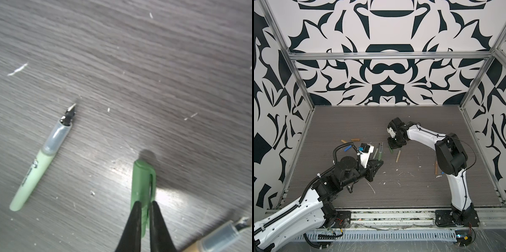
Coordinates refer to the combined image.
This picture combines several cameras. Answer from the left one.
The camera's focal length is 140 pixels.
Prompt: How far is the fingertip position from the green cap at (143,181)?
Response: Around 0.016m to the green cap at (143,181).

